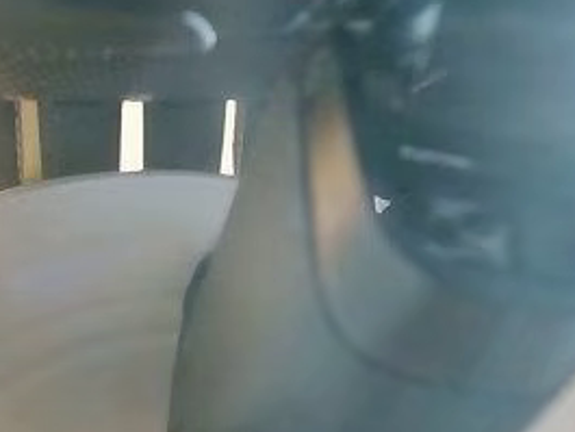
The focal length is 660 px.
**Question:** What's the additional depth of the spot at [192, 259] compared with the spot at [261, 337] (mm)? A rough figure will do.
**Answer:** In this image, the spot at [192, 259] is behind the spot at [261, 337] by roughly 36 millimeters.

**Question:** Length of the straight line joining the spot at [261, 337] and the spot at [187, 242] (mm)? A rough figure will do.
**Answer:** Going straight from the spot at [261, 337] to the spot at [187, 242] covers 39 millimeters.

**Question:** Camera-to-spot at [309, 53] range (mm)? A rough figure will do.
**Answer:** The spot at [309, 53] is at a depth of 65 millimeters.

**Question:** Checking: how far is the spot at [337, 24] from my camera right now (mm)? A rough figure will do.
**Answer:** The depth at the spot at [337, 24] is 74 millimeters.

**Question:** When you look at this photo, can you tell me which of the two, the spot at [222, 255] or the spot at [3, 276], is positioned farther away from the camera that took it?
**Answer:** In terms of distance to the camera, between the spot at [222, 255] and the spot at [3, 276] the larger belongs to the spot at [3, 276].

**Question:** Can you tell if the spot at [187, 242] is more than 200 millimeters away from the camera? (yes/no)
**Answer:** no

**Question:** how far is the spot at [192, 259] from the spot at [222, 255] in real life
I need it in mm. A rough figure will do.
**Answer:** Straight-line distance, the spot at [222, 255] to the spot at [192, 259]: 33 millimeters.

